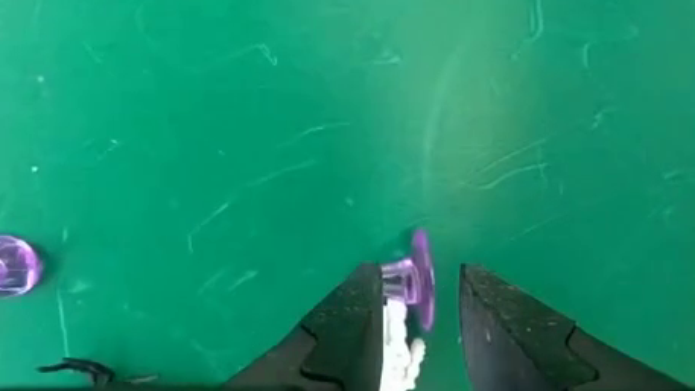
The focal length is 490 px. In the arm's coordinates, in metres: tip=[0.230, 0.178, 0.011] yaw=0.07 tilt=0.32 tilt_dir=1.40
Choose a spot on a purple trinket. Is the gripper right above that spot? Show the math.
Purple trinket: pixel (417, 282)
Going straight down, the gripper lands at: (414, 271)
Offset right in the image ~ 0.001 m
Offset up in the image ~ -0.003 m
Image right, in the arm's axes = (cos(yaw), sin(yaw)) = (cos(0.07), sin(0.07)) = (0.998, 0.070)
Image up, in the arm's axes = (-sin(yaw), cos(yaw)) = (-0.070, 0.998)
Move = offset right * image right + offset up * image up = 0.001 * (0.998, 0.070) + (-0.003) * (-0.070, 0.998) = (0.001, -0.003) m
Goal = tip + move = (0.230, 0.178) + (0.001, -0.003) = (0.231, 0.175) m
Distance to move = sqrt(0.001**2 + (-0.003)**2) = 0.003 m
Lined up (within 0.02 m)? 0.003 < 0.02, so yes
